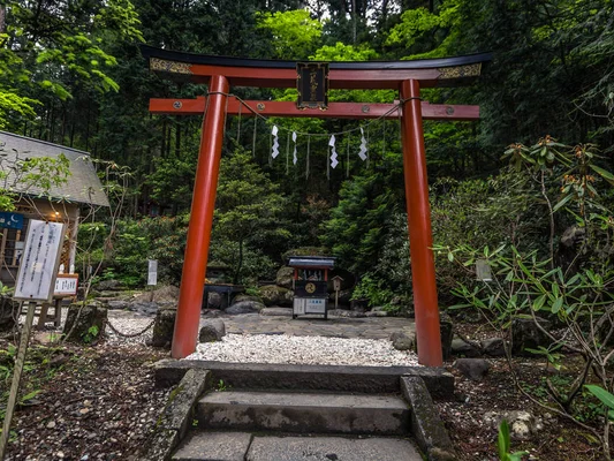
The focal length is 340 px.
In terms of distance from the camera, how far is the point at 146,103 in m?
16.5

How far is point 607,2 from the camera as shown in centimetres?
555

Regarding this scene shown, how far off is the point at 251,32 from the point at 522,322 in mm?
16682

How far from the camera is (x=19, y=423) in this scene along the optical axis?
108 inches

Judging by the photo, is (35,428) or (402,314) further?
(402,314)

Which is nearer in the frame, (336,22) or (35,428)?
(35,428)

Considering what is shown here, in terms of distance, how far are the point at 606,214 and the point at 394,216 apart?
7711 mm

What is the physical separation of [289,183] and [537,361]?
46.9 feet

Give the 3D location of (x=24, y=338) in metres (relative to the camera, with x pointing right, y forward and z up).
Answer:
(-2.00, 2.42, -0.76)

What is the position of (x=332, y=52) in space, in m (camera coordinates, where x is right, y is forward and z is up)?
(0.97, 12.68, 6.72)

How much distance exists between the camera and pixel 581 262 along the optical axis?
5.99m

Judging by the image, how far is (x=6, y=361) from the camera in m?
3.61

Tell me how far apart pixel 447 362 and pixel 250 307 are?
6941mm

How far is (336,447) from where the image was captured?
8.41 feet

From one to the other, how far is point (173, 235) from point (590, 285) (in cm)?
1302

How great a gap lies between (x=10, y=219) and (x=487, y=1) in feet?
52.9

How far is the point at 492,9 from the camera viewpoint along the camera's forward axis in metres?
7.45

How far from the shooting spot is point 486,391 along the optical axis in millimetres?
3251

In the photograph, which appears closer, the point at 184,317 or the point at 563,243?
the point at 184,317

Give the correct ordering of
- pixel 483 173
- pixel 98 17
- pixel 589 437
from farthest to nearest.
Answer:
pixel 483 173
pixel 98 17
pixel 589 437

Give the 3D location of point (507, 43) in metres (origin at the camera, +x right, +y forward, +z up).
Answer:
(4.51, 7.48, 4.21)

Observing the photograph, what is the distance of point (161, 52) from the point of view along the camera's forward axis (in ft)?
15.1

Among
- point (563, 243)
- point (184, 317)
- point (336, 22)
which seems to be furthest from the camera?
point (336, 22)
